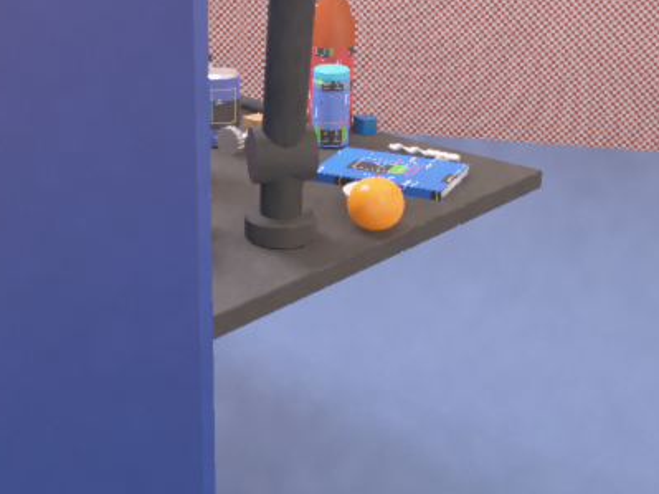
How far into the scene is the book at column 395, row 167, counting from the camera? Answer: Somewhere near 1.70 m.
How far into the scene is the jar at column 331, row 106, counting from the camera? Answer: Somewhere near 1.79 m.
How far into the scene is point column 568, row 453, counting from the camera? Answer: Somewhere near 2.49 m.
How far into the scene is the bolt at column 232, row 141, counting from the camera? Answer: Somewhere near 1.76 m.
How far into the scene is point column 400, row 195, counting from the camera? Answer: Somewhere near 1.47 m.
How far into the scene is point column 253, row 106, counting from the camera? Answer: Somewhere near 2.01 m.
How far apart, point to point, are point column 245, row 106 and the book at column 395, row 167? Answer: My estimate is 0.44 m.
